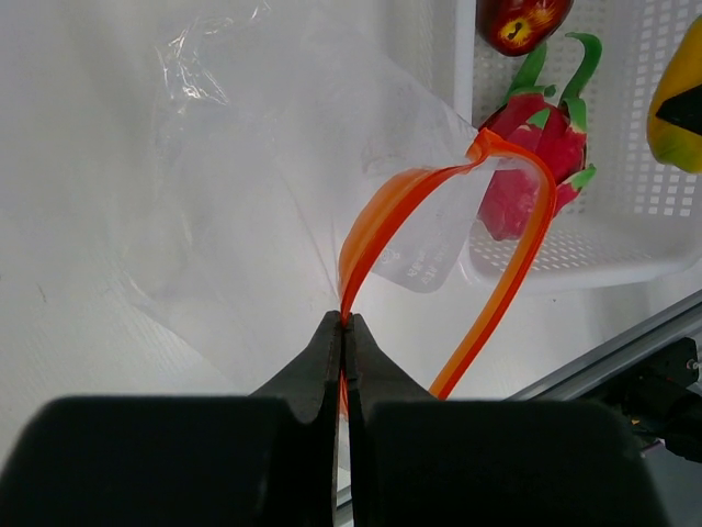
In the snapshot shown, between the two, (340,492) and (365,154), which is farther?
(365,154)

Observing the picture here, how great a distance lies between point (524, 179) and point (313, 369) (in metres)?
0.306

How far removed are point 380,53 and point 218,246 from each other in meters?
0.220

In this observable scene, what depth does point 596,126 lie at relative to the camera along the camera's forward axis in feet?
1.466

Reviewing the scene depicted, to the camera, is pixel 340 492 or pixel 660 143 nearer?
pixel 340 492

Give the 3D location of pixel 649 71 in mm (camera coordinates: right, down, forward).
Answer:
(287, -189, 409)

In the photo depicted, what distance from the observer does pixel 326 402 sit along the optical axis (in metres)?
0.075

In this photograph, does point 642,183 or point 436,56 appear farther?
point 642,183

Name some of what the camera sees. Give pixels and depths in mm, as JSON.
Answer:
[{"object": "zip-top bag", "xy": [253, 165], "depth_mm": 366}]

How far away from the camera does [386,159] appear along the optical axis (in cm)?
38.8

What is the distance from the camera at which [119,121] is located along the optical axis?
33.1cm

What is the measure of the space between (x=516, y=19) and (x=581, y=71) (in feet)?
0.274

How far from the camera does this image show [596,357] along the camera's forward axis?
0.529 metres

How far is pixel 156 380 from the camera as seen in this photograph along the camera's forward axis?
1.257 feet

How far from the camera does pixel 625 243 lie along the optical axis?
1.369 ft

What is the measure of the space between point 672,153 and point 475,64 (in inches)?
7.20

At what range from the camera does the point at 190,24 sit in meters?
0.330

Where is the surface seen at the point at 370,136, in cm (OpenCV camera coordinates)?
(1.6, -11.8, 38.5)
